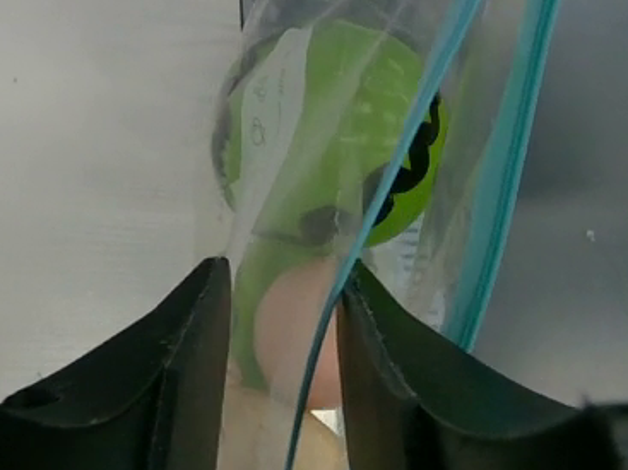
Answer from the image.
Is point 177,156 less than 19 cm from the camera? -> no
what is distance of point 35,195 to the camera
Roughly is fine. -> 42 cm
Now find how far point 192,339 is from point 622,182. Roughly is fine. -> 57 cm
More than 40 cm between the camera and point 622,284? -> yes
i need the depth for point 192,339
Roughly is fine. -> 10 cm
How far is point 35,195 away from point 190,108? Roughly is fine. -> 13 cm
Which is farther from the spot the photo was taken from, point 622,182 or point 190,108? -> point 622,182
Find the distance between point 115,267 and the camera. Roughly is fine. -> 41 cm
